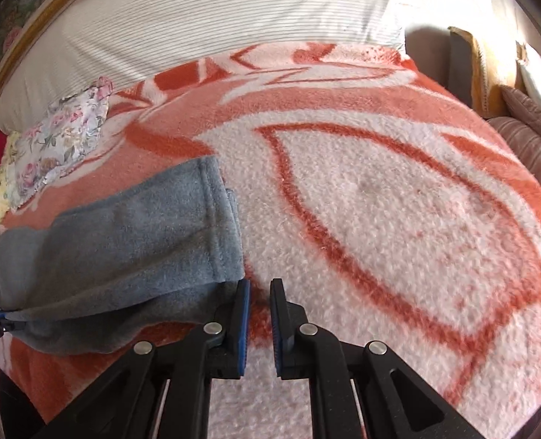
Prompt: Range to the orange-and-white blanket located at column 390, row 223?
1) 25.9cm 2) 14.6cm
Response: 2

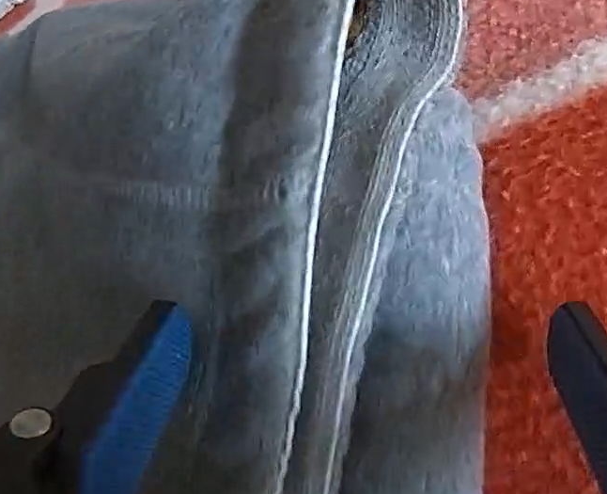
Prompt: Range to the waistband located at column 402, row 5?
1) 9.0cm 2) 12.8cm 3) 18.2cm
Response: 2

